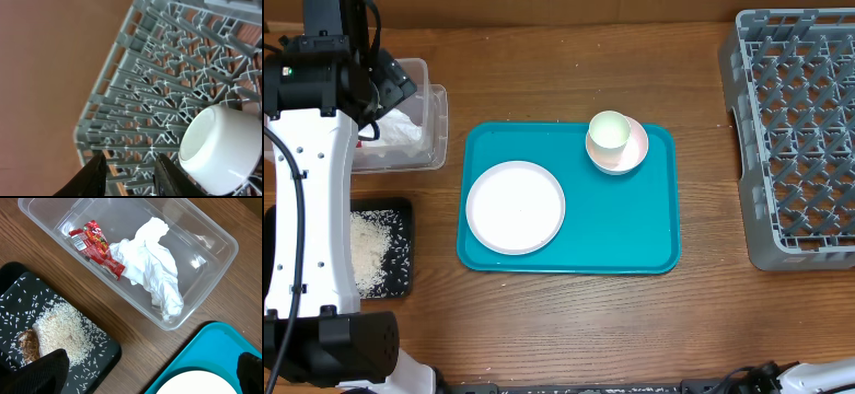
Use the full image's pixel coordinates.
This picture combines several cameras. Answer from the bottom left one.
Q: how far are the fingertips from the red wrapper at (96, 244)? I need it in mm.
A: 311 mm
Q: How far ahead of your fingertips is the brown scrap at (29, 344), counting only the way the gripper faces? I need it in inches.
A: 7.1 in
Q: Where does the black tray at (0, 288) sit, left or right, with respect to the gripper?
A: left
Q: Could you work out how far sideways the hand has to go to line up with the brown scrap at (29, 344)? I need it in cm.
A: left: 22.9 cm
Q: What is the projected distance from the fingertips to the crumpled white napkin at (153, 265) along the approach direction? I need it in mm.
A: 242 mm
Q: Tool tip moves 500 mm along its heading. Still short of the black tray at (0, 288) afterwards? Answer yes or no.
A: no
